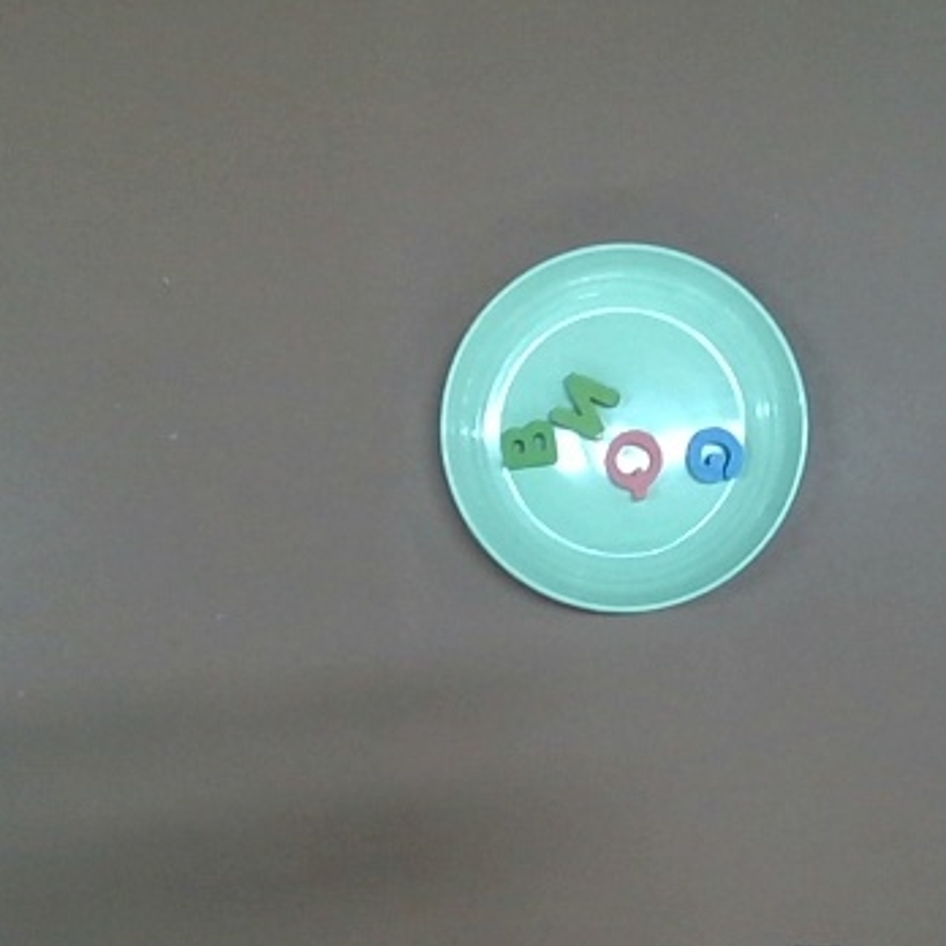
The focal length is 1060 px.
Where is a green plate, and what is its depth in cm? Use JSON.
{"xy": [615, 542], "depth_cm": 58.9}
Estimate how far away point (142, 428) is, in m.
0.593
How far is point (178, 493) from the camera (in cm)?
59.4
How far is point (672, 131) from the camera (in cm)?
58.4
